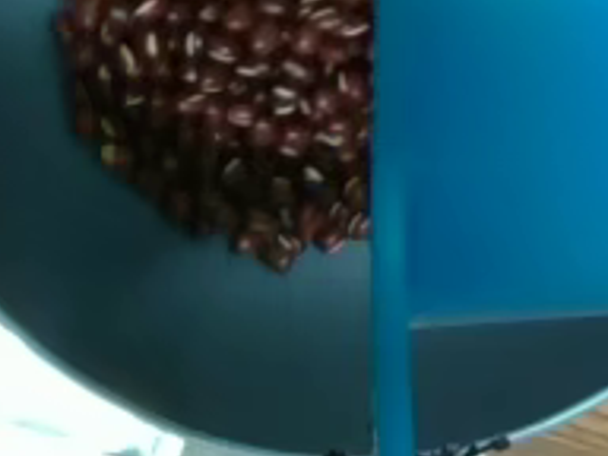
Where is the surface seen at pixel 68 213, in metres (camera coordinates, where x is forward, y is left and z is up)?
(0.195, 0.043, 0.003)

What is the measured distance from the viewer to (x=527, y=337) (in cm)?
19.0

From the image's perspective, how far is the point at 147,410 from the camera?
17.1cm

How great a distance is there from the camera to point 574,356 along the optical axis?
18.3cm

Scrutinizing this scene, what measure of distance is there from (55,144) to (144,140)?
0.061ft

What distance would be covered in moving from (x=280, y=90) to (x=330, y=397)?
0.064m

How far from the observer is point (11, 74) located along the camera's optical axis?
0.648 feet

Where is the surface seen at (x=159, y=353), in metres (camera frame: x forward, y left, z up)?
(0.187, 0.025, -0.022)

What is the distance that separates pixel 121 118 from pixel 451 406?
3.43 inches

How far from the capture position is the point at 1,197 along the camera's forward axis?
7.16 inches

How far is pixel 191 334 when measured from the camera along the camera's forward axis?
19.7cm

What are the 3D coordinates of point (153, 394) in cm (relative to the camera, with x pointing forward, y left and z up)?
(17.6, 2.4, -2.7)

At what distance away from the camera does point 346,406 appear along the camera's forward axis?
7.38 inches

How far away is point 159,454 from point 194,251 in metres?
0.072

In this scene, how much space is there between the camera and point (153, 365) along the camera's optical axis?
0.599 ft

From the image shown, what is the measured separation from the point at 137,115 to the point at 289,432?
7.4 centimetres

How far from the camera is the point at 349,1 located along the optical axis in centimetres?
20.9
